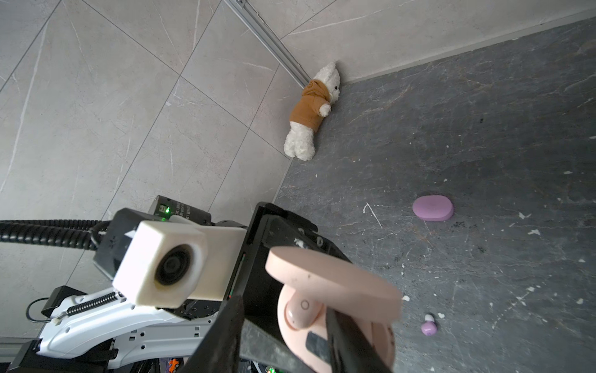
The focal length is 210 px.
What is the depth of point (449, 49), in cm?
49.3
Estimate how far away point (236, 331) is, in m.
0.087
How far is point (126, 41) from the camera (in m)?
0.527
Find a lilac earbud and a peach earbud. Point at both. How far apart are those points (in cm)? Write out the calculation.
Lilac earbud: at (429, 327), depth ≈ 32.0 cm
Peach earbud: at (303, 308), depth ≈ 10.3 cm
Gap in the image plane ≈ 25.6 cm
Depth gap = 32.0 - 10.3 = 21.7 cm
Total distance = sqrt(gap in the image plane^2 + depth gap^2) = sqrt(25.6^2 + 21.7^2) = 33.6 cm
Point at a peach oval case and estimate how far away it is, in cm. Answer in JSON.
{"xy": [326, 277], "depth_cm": 7.6}
